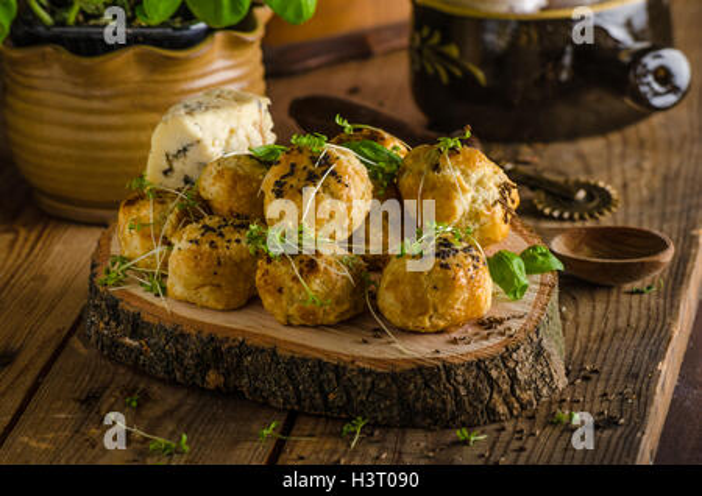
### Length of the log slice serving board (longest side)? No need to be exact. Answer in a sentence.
Measured along its longest side, the log slice serving board is about 23 cm.

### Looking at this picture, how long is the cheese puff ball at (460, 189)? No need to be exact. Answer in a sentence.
Lengthwise, the cheese puff ball at (460, 189) comes in at around 6 cm.

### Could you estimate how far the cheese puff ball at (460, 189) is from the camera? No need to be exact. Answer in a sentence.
Measured from the camera, the cheese puff ball at (460, 189) is 73 cm away.

